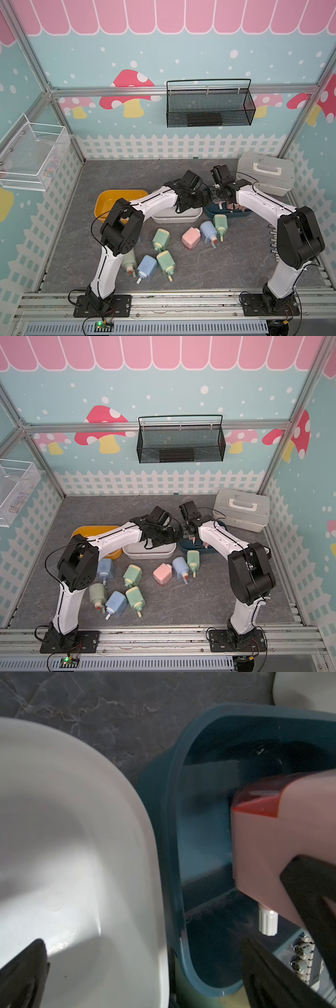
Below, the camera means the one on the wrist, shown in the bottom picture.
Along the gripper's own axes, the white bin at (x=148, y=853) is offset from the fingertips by 0 centimetres to the right, 4 centimetres up and 1 centimetre forward.
